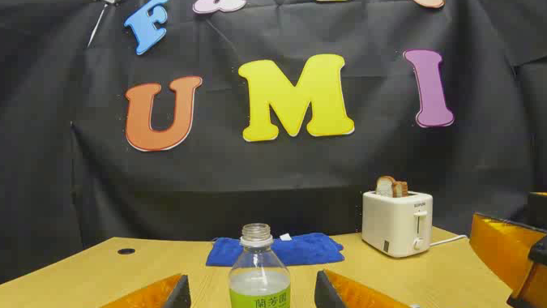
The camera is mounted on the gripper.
Prompt: As seen in the photo, which lies farther from the camera: the folded blue cloth at (282, 249) or the white toaster at (397, 222)? Answer in a sentence.
Response: I think the folded blue cloth.

Prompt: What's the z-distance of the point at (375, 134) from the camera? Use cm. Answer in a sentence.
Response: It's roughly 73.1 cm from the lens.

Prompt: farther from camera: the point at (200, 241) or the point at (177, 8)? Answer in a sentence.
Response: The point at (177, 8), it's more distant.

Prompt: Give me the range from the camera to the point at (305, 148). Use cm. Answer in a sentence.
Response: Its depth is about 75.0 cm.

Prompt: Estimate depth: the point at (104, 174). Use cm. Answer in a sentence.
Response: That's 73.9 cm.

